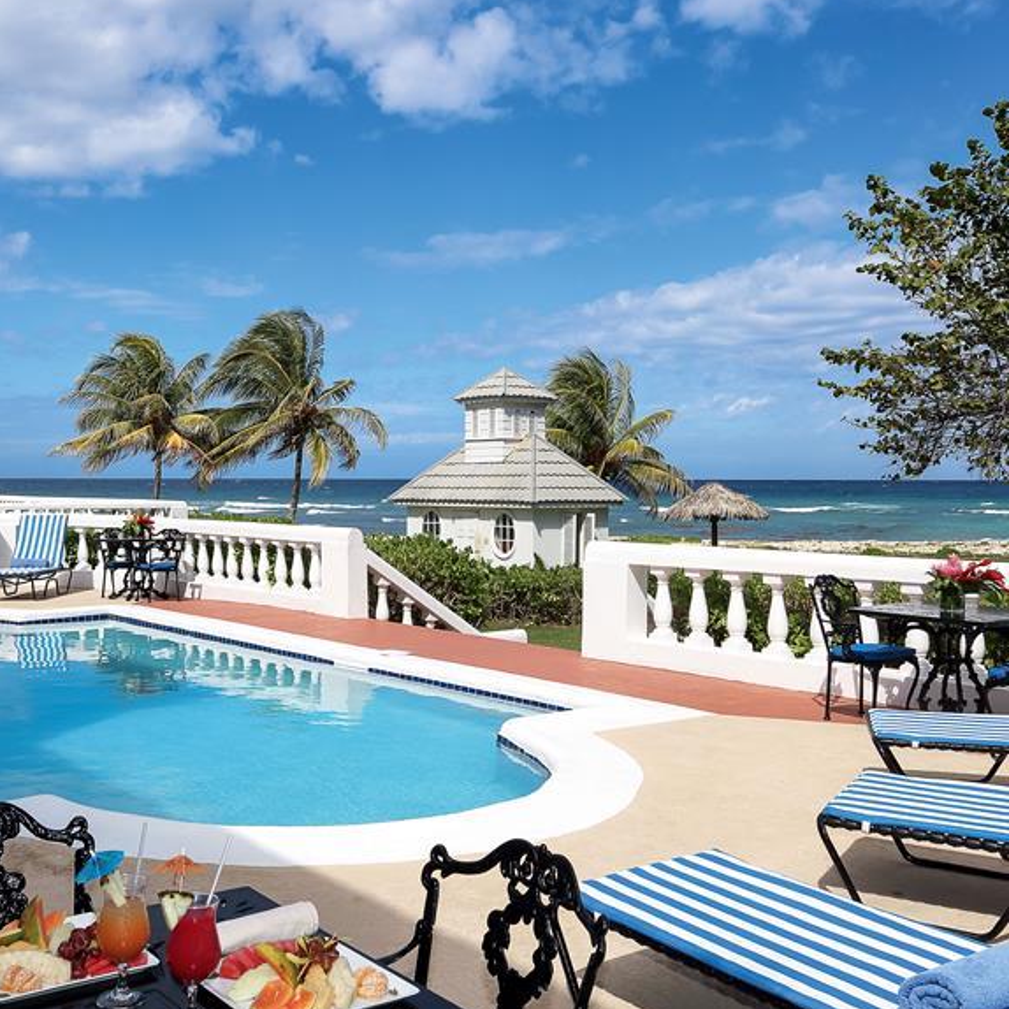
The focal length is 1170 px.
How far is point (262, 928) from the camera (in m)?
3.658
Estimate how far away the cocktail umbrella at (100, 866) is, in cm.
365.0
